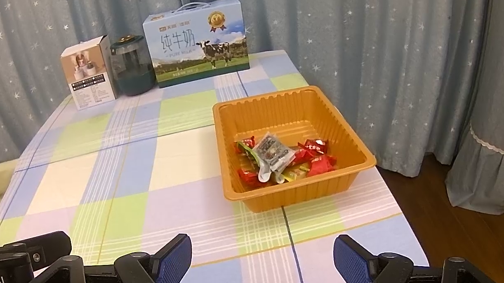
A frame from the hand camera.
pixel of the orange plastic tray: column 350, row 139
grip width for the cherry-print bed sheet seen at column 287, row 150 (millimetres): No cherry-print bed sheet in view.
